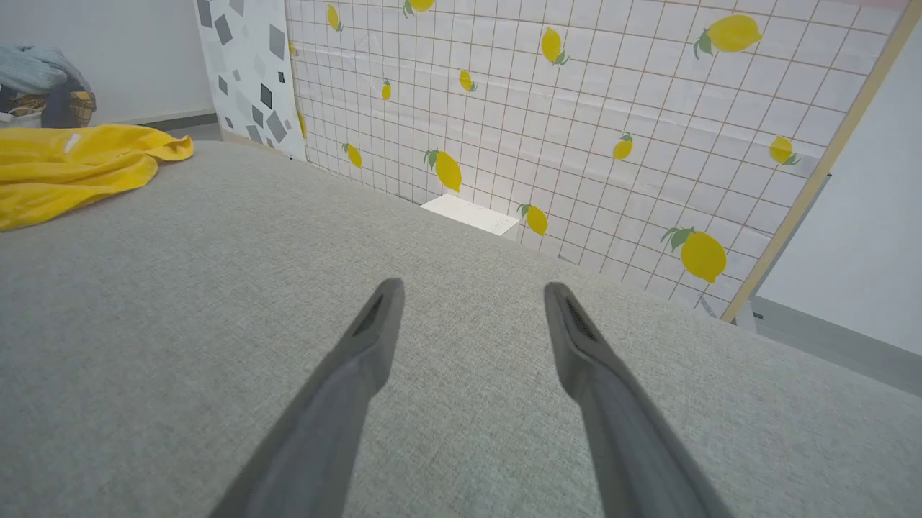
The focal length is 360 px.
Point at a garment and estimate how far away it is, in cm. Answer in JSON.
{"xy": [68, 167], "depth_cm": 27.8}
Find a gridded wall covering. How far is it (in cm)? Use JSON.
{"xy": [625, 119], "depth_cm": 63.9}
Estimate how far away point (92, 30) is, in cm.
120.2
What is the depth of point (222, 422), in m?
0.14
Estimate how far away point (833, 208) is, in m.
0.67
